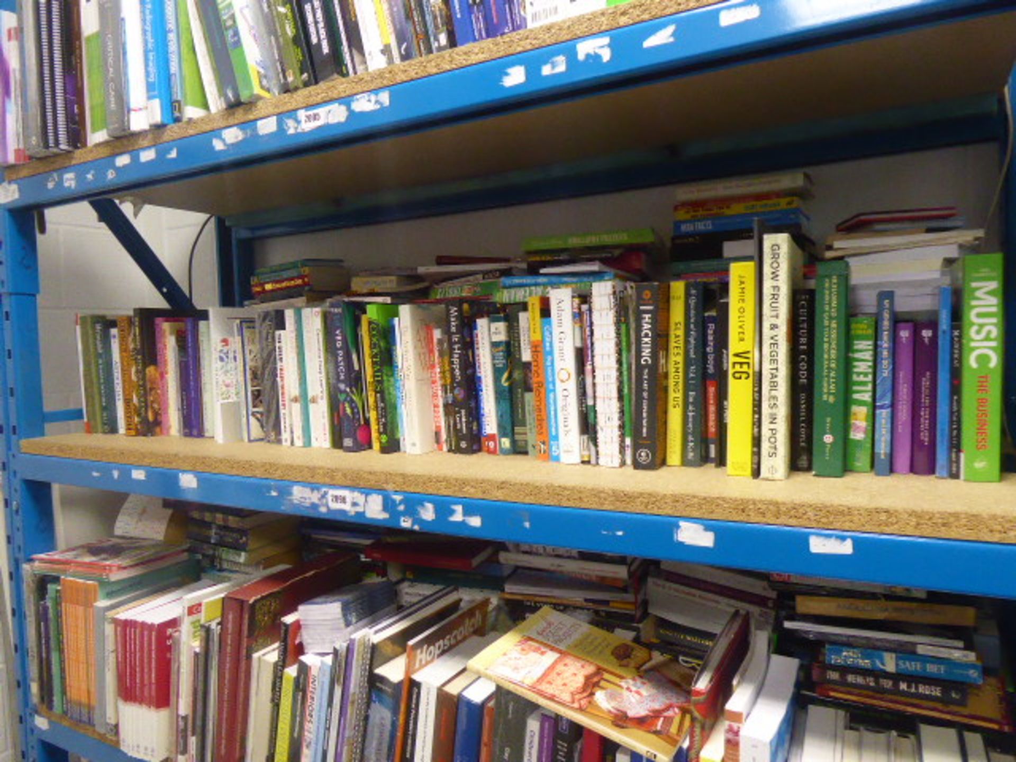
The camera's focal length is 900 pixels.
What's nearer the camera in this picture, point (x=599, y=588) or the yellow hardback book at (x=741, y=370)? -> Between point (x=599, y=588) and the yellow hardback book at (x=741, y=370), the one more in the foreground is the yellow hardback book at (x=741, y=370).
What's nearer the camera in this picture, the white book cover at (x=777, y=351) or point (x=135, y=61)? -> Between the white book cover at (x=777, y=351) and point (x=135, y=61), the one more in the foreground is the white book cover at (x=777, y=351).
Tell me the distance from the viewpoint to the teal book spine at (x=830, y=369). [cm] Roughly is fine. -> Relative to the camera, the teal book spine at (x=830, y=369) sits at a depth of 91 centimetres.
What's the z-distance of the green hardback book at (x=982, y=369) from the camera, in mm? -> In this image, the depth of the green hardback book at (x=982, y=369) is roughly 859 millimetres.
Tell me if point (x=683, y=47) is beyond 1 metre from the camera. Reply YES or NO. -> NO.
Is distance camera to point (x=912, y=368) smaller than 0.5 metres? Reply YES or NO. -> NO.
